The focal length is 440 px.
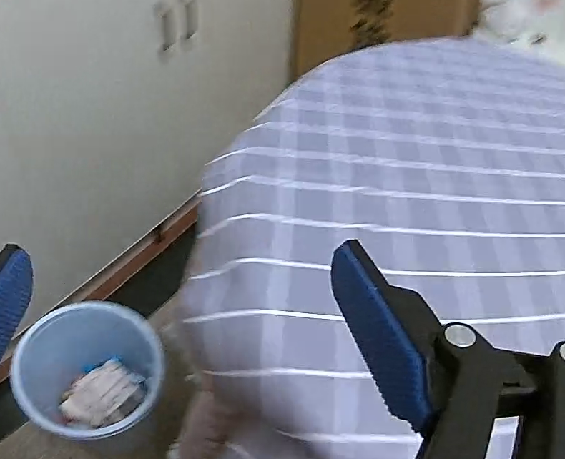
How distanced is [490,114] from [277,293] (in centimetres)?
28.5

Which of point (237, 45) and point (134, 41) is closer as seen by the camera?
point (134, 41)

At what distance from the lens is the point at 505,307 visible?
0.800ft

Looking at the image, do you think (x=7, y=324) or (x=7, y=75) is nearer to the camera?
(x=7, y=324)

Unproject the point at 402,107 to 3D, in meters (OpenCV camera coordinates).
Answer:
(0.111, -0.103, 0.379)

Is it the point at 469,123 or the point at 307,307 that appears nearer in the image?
the point at 307,307

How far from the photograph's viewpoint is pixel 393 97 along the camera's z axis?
0.39m

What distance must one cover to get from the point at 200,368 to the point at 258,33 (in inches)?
38.72

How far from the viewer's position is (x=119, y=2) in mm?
625

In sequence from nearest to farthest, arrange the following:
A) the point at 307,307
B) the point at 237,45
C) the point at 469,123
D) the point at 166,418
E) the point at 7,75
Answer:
the point at 307,307 → the point at 469,123 → the point at 7,75 → the point at 166,418 → the point at 237,45

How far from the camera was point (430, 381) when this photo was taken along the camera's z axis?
3.07 inches

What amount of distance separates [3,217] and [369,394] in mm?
670

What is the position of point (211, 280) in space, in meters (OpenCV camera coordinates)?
(-0.042, 0.031, 0.263)

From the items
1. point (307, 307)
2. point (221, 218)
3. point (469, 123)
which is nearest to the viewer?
point (307, 307)

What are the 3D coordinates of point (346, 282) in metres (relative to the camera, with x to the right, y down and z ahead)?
(0.017, 0.014, 0.115)

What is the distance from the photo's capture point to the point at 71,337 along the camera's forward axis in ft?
2.39

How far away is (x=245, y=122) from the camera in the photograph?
1210 mm

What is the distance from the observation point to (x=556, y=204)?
12.04 inches

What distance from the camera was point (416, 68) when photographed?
1.428 ft

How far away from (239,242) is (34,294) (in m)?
0.72

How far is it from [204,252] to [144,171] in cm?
69.8

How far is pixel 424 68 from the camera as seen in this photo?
1.432 feet

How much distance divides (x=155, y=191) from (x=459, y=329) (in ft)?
3.19
